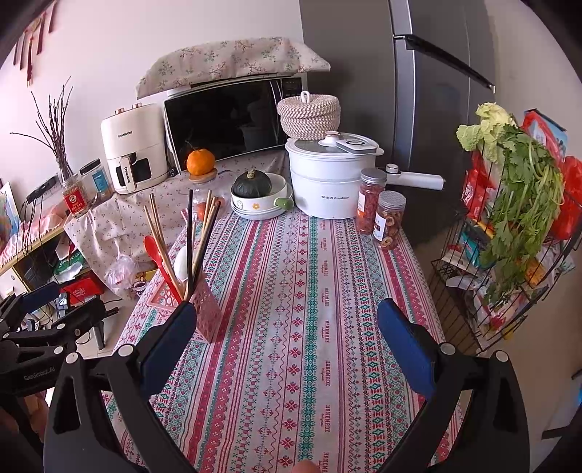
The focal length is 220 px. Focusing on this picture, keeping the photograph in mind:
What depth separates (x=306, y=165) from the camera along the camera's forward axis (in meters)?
0.48

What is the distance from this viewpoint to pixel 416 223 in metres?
0.77

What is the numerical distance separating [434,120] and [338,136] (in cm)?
35.6

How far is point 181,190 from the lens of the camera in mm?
705

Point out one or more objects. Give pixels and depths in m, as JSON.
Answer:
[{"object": "white pot", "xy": [323, 185], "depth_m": 0.491}, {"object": "bare cloth", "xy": [309, 327], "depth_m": 0.344}, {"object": "basket", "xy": [207, 309], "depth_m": 0.327}, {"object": "green squash", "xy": [254, 189], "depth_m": 0.552}]

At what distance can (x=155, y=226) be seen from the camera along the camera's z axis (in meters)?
0.30

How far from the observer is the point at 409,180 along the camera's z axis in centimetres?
51.4

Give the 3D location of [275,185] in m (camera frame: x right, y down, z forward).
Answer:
(-0.030, -0.150, 0.596)

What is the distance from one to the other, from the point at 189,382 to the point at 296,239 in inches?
14.75

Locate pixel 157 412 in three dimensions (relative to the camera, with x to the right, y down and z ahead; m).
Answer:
(-0.196, 0.261, 0.220)

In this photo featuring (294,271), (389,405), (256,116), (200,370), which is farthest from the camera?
(256,116)

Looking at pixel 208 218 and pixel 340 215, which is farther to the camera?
pixel 340 215

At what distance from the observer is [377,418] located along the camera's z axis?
206mm

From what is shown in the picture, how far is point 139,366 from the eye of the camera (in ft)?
0.20

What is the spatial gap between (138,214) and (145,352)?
0.77m

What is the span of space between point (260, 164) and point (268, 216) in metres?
0.30

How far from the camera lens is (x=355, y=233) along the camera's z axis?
522mm

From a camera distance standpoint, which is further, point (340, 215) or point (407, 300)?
point (340, 215)
